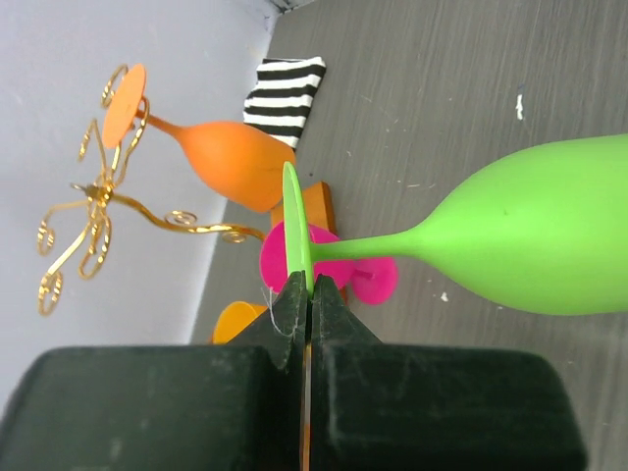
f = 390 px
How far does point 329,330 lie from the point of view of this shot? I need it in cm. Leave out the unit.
8.8
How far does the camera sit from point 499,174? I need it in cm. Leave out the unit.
15.3
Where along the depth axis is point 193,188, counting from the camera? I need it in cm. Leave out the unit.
78.7
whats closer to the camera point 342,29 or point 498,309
point 498,309
